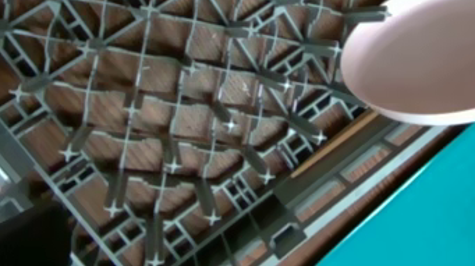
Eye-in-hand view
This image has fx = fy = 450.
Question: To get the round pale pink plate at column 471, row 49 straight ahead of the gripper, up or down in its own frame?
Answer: down

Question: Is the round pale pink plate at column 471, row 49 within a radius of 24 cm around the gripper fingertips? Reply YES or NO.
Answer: NO

